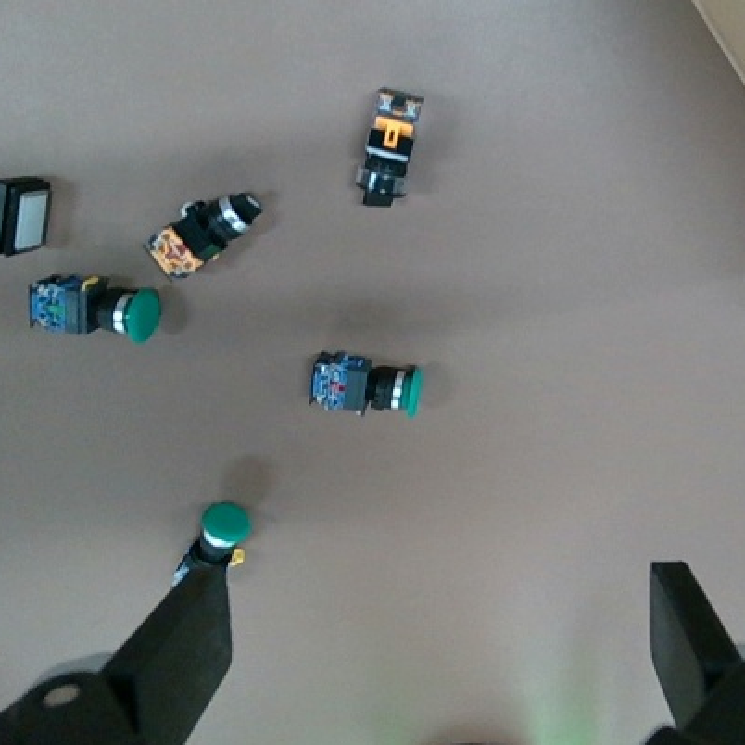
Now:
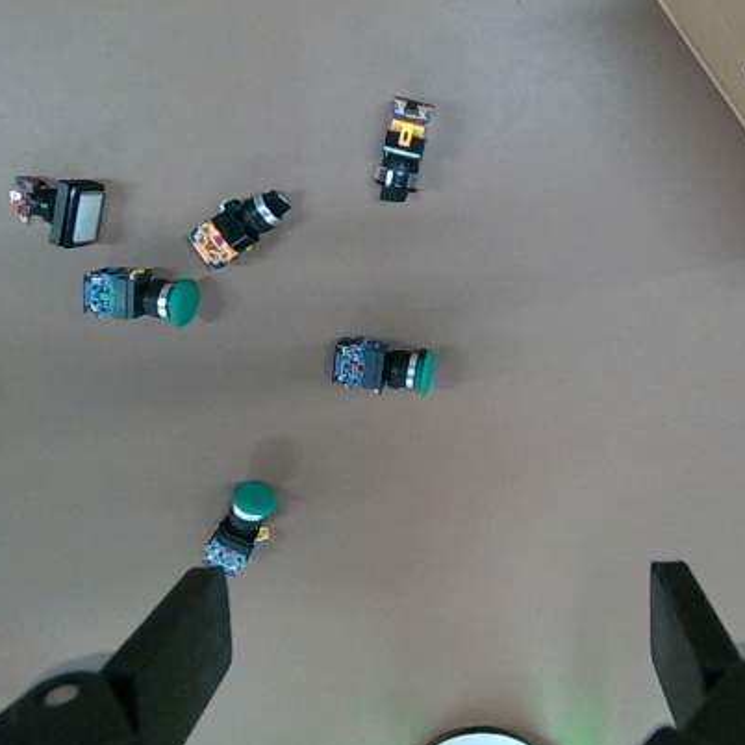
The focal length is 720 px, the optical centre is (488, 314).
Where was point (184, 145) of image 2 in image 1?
[139, 139]
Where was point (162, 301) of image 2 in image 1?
[118, 314]
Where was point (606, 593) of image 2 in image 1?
[602, 615]
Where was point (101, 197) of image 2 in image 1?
[45, 197]
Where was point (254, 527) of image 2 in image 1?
[227, 551]
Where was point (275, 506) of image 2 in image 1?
[249, 530]
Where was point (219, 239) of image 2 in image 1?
[181, 248]
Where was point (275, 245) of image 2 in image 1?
[244, 252]
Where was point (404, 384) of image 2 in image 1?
[390, 405]
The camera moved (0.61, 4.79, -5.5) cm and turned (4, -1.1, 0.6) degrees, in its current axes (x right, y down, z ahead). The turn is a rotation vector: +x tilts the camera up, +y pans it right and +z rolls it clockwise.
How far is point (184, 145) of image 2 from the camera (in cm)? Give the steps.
In image 1: (139, 139)
Lens distortion: small
Corrected for the turn = (139, 139) rotated by (-4, 1.1, -0.6) degrees = (159, 196)
Disparity in y = 196 - 145 = 51 px
Pixels from centre = 196 - 314 = -118 px
Depth = (focal length × move down - pixels from centre × move ahead) / disparity = (720 × 4.79 - (-118) × (-5.5)) / 51 = (3448.8 - 649) / 51 = 2799.8 / 51 = 54.9 cm
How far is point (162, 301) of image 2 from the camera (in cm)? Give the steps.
In image 1: (118, 314)
Lens distortion: small
Corrected for the turn = (118, 314) rotated by (-4, 1.1, -0.6) degrees = (135, 368)
Disparity in y = 368 - 301 = 67 px
Pixels from centre = 368 - 314 = 54 px
Depth = (focal length × move down - pixels from centre × move ahead) / disparity = (720 × 4.79 - 54 × (-5.5)) / 67 = (3448.8 - (-297)) / 67 = 3745.8 / 67 = 55.9 cm
